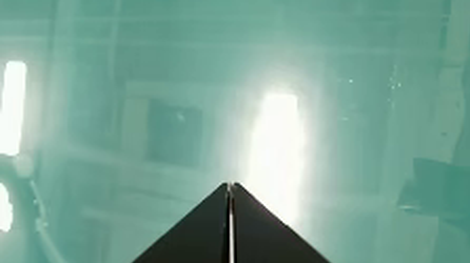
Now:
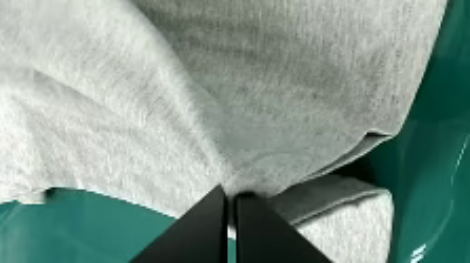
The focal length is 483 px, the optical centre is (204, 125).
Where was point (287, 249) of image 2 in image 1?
on the gripper
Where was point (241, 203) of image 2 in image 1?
on the gripper
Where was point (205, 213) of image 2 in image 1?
on the gripper
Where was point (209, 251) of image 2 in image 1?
on the gripper
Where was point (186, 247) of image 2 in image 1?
on the gripper
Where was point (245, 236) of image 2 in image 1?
on the gripper
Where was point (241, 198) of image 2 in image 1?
on the gripper
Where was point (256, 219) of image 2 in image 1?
on the gripper
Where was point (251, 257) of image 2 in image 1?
on the gripper
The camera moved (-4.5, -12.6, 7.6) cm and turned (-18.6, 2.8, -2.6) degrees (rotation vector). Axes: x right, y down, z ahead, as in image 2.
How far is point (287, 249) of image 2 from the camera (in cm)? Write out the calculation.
In image 1: it moves with the camera, so can't triangulate
Estimated depth ≈ 11.4 cm
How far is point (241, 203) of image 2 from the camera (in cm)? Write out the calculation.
In image 1: it moves with the camera, so can't triangulate
Estimated depth ≈ 14.6 cm
